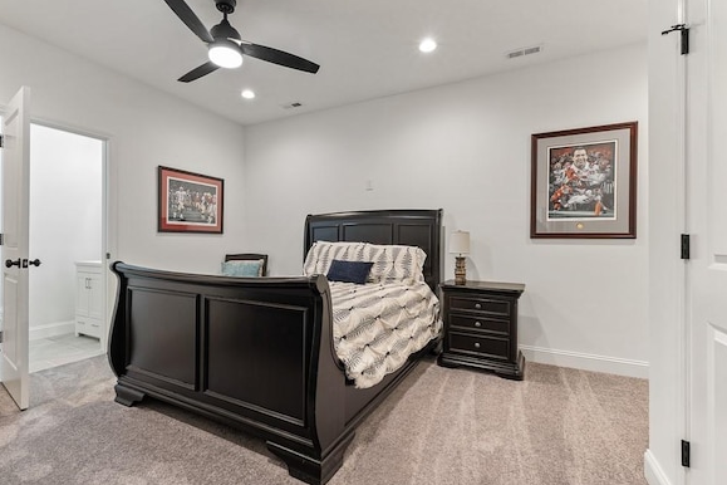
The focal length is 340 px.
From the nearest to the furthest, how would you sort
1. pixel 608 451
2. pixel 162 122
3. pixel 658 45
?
pixel 658 45 < pixel 608 451 < pixel 162 122

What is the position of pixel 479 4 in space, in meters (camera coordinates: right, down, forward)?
(0.83, -1.72, 2.52)

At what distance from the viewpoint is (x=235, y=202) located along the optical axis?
193 inches

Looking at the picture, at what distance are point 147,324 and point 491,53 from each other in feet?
11.8

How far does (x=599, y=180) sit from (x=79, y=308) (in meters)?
5.72

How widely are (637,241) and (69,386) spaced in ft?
15.8

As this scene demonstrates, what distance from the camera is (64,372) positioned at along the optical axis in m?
2.90

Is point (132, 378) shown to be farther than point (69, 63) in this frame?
No

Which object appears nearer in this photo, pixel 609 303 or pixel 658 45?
pixel 658 45

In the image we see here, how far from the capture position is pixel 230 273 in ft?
14.7

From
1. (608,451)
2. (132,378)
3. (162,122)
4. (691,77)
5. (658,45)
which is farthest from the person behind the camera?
(162,122)

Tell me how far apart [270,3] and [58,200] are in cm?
380

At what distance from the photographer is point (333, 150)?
14.5 feet

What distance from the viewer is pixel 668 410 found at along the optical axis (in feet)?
4.89

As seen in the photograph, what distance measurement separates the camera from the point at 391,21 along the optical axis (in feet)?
8.85

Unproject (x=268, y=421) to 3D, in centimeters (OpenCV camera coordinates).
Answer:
(-50, 93, 177)

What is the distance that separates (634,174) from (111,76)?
5013 mm

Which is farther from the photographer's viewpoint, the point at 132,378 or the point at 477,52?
the point at 477,52

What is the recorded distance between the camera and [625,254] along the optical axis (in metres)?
3.07

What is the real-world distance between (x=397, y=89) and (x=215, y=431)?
3663 millimetres

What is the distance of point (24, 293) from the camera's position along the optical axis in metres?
2.23

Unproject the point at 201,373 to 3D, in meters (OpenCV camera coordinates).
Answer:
(-0.98, 0.79, 2.02)

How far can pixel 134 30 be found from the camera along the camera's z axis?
2.74m
